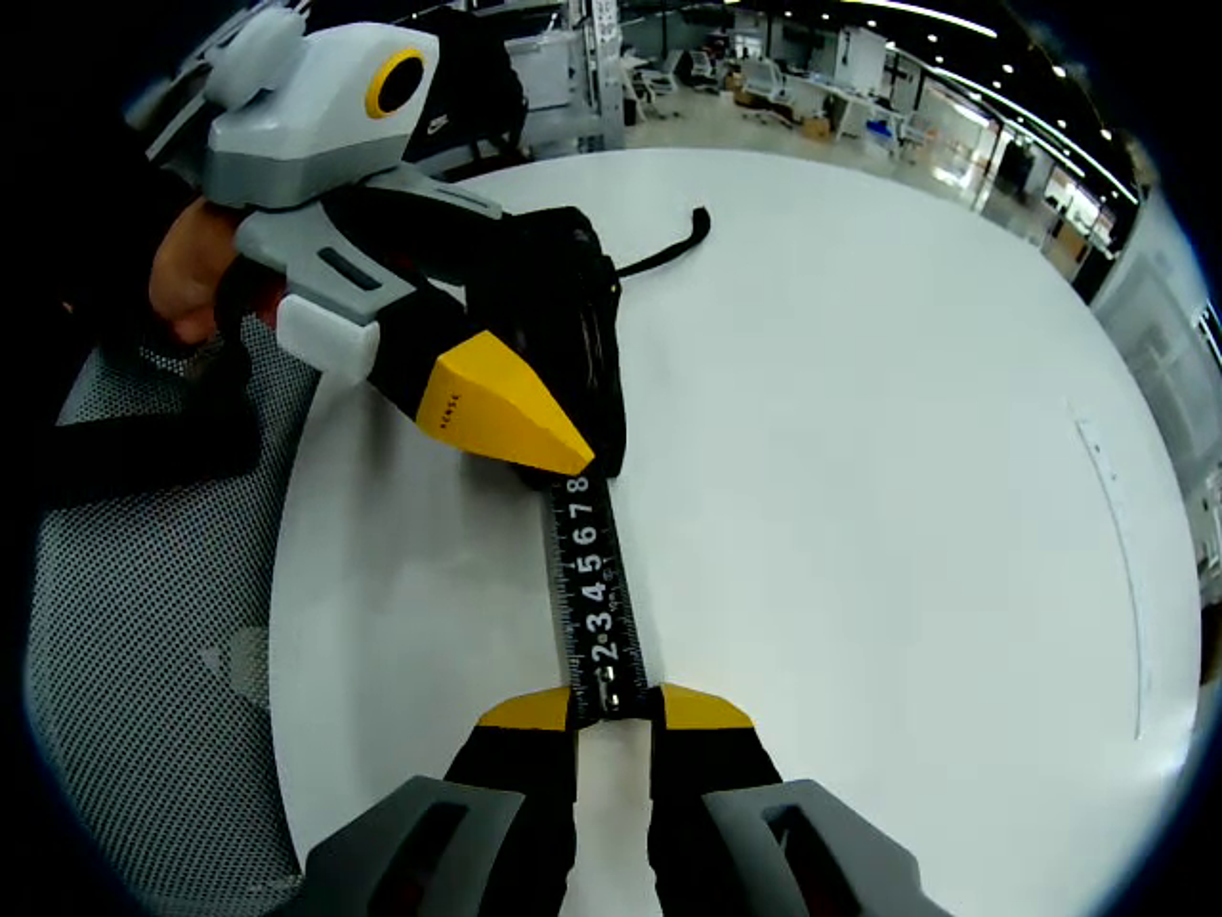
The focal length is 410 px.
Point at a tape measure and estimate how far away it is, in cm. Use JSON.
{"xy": [600, 640], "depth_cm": 11.0}
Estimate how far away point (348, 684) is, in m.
0.132
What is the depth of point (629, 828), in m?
0.105
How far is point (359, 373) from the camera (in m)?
0.092
